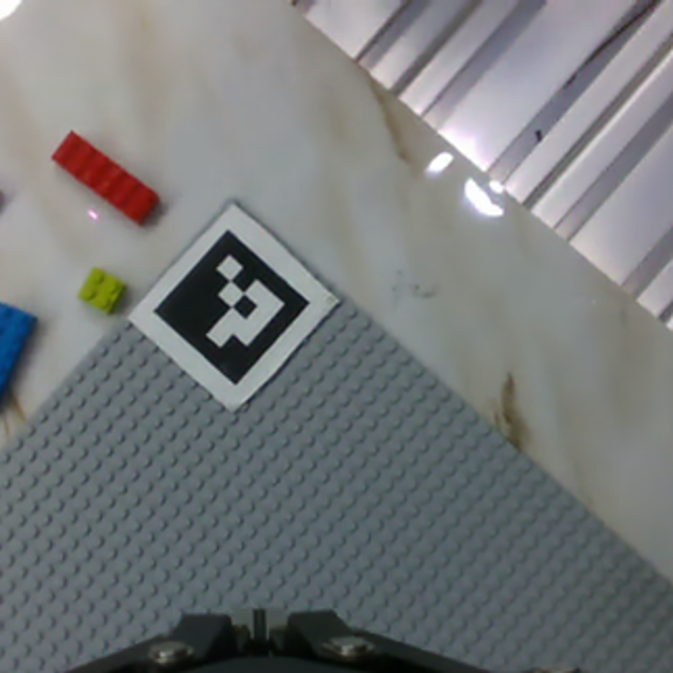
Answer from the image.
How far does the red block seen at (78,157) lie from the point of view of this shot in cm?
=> The camera is separated from the red block seen at (78,157) by 42.1 cm.
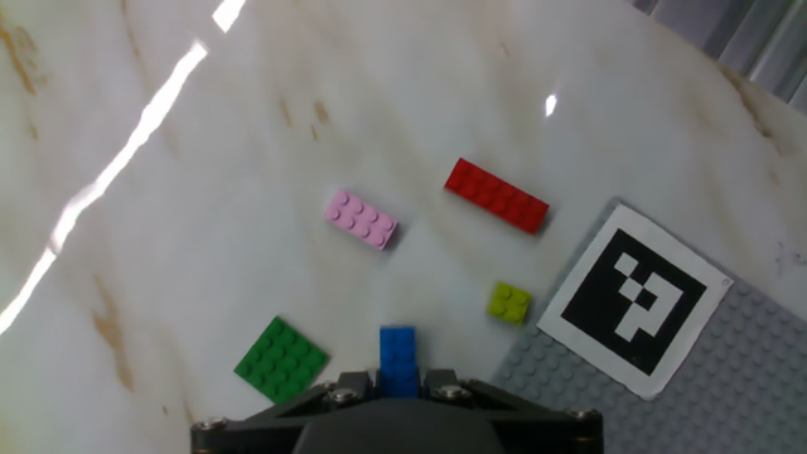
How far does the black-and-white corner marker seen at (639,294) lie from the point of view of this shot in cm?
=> The camera is separated from the black-and-white corner marker seen at (639,294) by 27.1 cm.
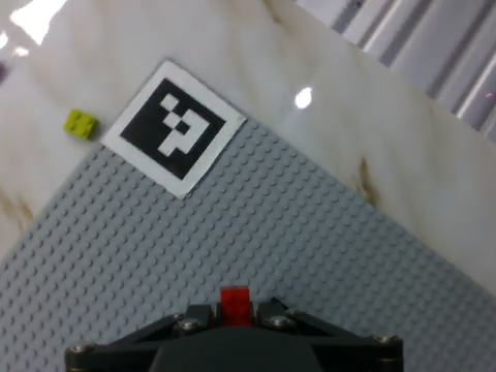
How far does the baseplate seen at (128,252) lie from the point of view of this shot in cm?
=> The camera is separated from the baseplate seen at (128,252) by 29.9 cm.
